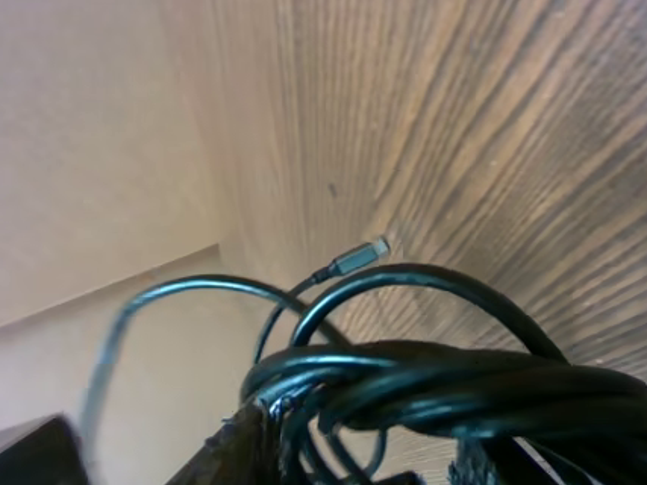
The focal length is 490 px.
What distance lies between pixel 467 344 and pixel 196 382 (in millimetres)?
810

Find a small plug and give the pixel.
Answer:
(365, 255)

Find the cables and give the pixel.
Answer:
(502, 393)

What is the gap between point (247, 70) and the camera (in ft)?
1.17

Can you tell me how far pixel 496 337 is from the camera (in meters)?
0.20

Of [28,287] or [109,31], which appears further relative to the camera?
[28,287]

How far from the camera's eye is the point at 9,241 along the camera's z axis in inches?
28.07

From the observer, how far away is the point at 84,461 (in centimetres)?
15.3

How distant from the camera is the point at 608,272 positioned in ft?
0.43

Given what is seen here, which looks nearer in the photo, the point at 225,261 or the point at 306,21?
the point at 306,21

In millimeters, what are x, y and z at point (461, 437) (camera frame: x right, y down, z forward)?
(24, 34, 82)

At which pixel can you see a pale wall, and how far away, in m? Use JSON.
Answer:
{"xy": [31, 156], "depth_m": 0.614}

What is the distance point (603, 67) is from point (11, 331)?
40.98 inches

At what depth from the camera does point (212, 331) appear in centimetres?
99.1

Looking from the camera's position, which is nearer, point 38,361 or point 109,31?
point 109,31

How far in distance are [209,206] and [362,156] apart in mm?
645

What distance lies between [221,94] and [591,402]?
0.43 metres

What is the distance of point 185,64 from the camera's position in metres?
0.54

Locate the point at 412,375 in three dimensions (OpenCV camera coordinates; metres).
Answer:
(0.016, 0.024, 0.086)

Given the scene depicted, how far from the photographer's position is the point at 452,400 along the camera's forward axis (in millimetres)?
82
